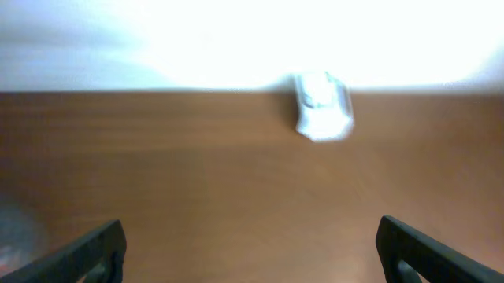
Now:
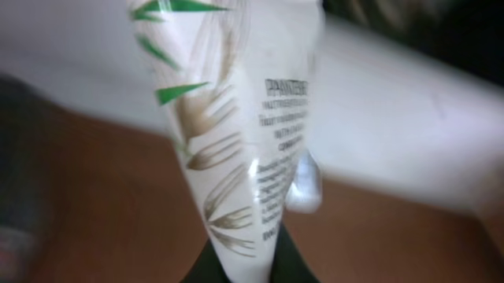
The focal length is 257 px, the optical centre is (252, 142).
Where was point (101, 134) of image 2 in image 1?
[93, 114]
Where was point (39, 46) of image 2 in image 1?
out of view
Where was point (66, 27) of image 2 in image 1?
out of view
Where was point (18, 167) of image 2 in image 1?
[13, 171]
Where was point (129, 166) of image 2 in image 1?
[132, 143]
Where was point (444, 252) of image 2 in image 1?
out of view
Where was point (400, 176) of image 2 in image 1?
[459, 83]
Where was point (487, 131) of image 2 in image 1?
out of view
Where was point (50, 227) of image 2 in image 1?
[65, 228]
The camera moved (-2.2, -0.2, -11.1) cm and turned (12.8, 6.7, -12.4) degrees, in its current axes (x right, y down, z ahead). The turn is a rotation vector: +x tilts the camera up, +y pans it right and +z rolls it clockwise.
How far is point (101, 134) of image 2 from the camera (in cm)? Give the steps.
Match in image 1: (93, 114)
Lens distortion: small
With the camera's turn undone = (93, 114) rotated by (-12.8, -6.7, 12.4) degrees = (55, 132)
Parallax in x = 55 - 101 = -46 px
Pixels from centre = 55 - 252 = -197 px
Depth = (focal length * move right - pixels from centre * move ahead) / parallax = (257 * (-2.2) - (-197) * (-11.1)) / (-46) = (-565.4 - 2186.7) / (-46) = -2752.1 / (-46) = 59.8 cm
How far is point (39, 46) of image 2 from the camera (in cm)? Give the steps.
Match in image 1: out of view, so can't triangulate
Depth: about 50.2 cm
